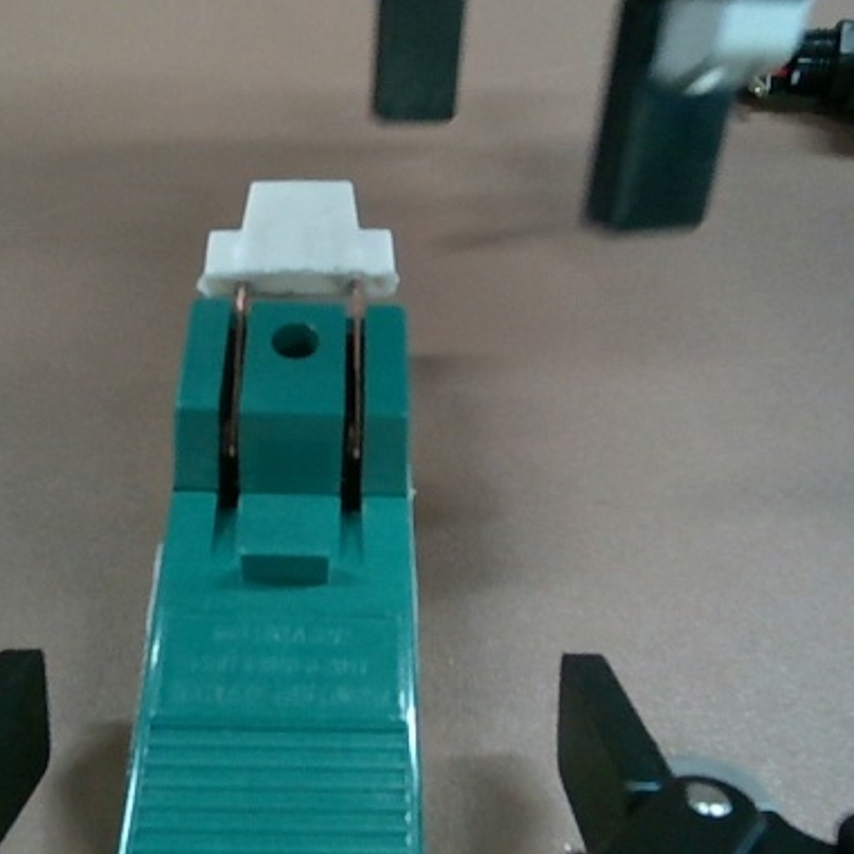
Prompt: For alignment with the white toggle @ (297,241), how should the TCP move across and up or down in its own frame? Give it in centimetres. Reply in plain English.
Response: To line the gripper up with the white toggle @ (297,241) in its own frame, it should move 0.2 centimetres left and 8.7 centimetres up.

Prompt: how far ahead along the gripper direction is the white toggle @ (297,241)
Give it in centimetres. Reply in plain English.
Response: Along the gripper's pointing direction, the white toggle @ (297,241) lies ahead of the fingertips by 1.7 centimetres.

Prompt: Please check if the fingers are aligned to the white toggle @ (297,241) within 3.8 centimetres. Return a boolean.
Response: false

